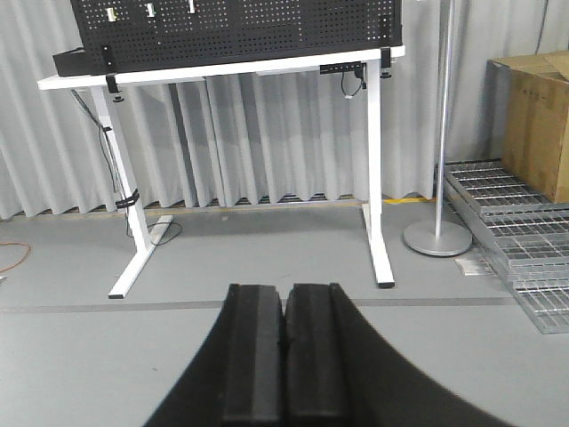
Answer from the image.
Question: Would the spot at (244, 140) be more than 1.6 m from the camera in this shot? Return a boolean.
Answer: True

Question: In this picture, how far from the camera is the spot at (36, 337) in m? Just the number.
Answer: 1.59

Question: Quick one: depth of the spot at (358, 245) in m? Just the number.
Answer: 1.93

Question: How far do you reckon the spot at (140, 134) is from the spot at (358, 245) in m? Just the number.
Answer: 1.23

